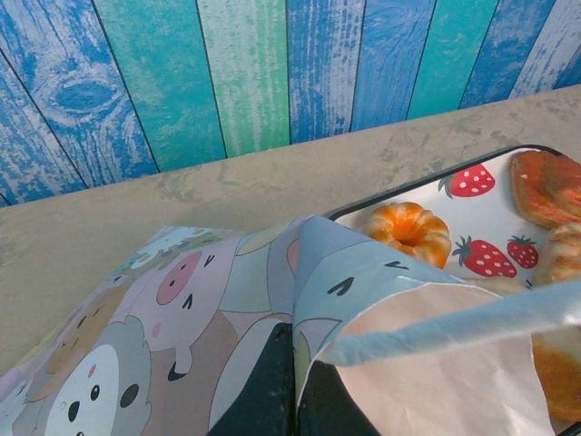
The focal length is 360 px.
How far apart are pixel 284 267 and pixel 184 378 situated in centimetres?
5.4

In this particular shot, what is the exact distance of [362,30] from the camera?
0.429m

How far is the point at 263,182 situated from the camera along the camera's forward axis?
457 millimetres

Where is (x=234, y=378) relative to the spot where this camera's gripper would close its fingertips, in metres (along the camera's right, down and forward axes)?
(-0.019, 0.019, 0.019)

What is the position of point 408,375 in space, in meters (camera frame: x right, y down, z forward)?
(0.040, 0.054, 0.121)

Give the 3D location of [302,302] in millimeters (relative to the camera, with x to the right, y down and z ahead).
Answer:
(3, 24, 102)

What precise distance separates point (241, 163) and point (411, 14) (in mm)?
282

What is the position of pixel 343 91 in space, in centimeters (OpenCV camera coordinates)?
(7.0, -17.4, 48.4)

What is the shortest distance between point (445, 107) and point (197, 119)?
38.4 cm

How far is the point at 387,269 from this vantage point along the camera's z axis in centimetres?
10.3

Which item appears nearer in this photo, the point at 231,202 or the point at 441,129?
the point at 231,202

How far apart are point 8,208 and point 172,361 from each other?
16.90 inches

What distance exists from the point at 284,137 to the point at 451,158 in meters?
0.233

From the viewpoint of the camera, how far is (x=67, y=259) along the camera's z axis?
387mm

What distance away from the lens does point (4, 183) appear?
0.432 m

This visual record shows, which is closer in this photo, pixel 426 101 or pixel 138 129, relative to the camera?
pixel 138 129

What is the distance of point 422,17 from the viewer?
43.8cm

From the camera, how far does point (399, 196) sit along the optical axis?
423mm

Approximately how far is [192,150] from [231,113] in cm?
7.3

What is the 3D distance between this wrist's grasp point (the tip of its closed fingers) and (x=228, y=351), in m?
0.040

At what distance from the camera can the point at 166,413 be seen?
0.403ft

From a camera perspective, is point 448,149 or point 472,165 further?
point 448,149

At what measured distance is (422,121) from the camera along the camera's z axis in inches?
20.97

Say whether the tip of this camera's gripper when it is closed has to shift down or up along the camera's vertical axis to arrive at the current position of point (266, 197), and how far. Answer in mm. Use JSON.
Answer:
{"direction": "up", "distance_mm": 59}

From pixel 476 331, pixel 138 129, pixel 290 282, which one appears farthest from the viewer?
pixel 138 129

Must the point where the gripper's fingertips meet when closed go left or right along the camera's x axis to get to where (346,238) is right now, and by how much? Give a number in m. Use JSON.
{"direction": "right", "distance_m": 0.019}

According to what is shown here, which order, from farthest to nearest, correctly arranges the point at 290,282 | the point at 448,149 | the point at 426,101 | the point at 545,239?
the point at 426,101, the point at 448,149, the point at 545,239, the point at 290,282
